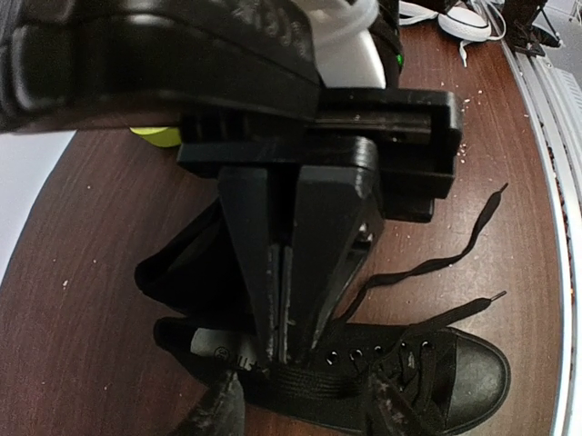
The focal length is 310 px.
### Hey, which is nearer the camera, the spot at pixel (47, 248) or the spot at pixel (203, 345)?
The spot at pixel (203, 345).

### Any idea how far the spot at pixel (436, 411) is from the spot at pixel (538, 371)? No need to be exact.
12 centimetres.

### What's the depth to the spot at pixel (390, 99)? No need to be exact.
8 centimetres.

### Estimate depth: the spot at pixel (538, 371). No need to be exact.
19 centimetres.

### Estimate how far the spot at pixel (390, 99) lies from the spot at pixel (539, 230) in the physical scene. No need to be exact.
27 centimetres.

### Estimate depth: the spot at pixel (436, 411). No need to be exact.
16 centimetres.

### Is the spot at pixel (424, 225) out past 50 centimetres from the camera? Yes or no?
No.

### How far does the spot at pixel (539, 230) lie from the point of view of this shot? No need to be exact.
24 centimetres.

